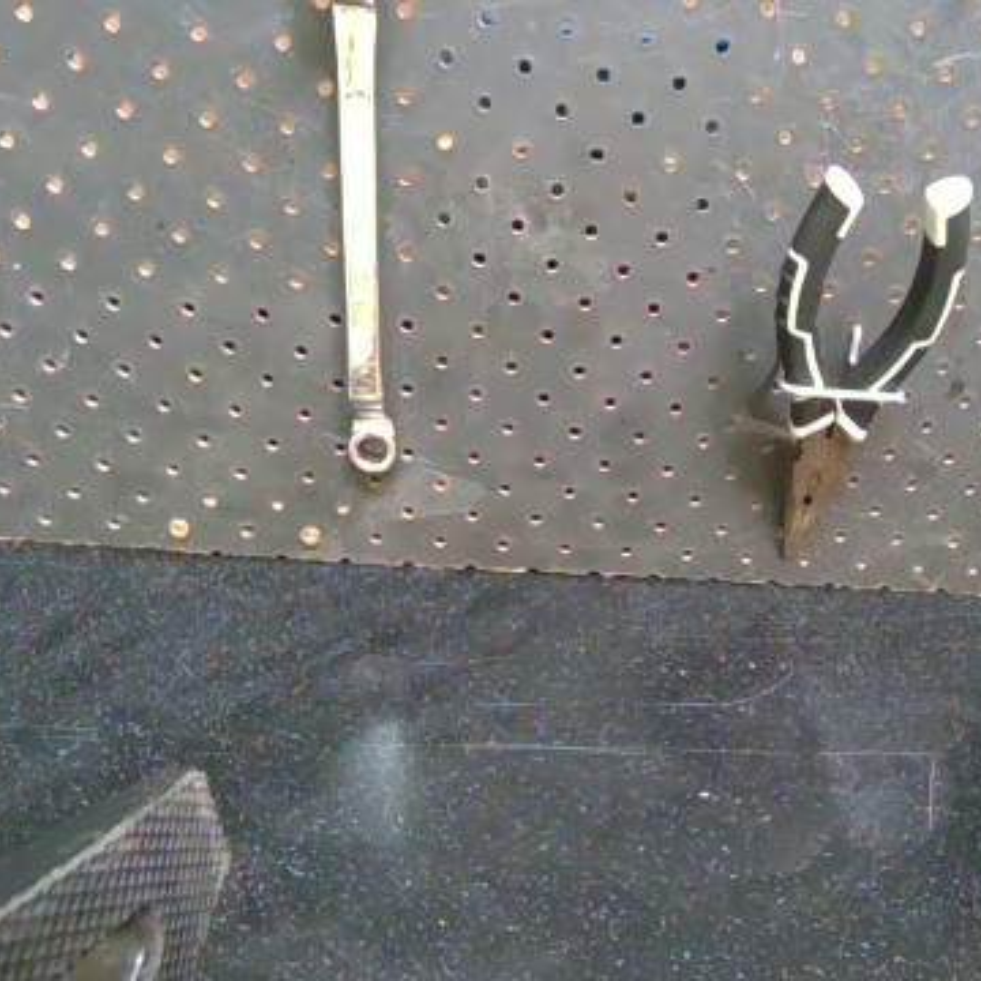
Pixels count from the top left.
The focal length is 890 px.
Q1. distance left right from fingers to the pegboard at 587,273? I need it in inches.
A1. left: 1.2in

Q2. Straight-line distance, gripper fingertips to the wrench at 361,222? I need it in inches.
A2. 10.7in

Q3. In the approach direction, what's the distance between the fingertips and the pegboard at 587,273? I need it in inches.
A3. 10.2in

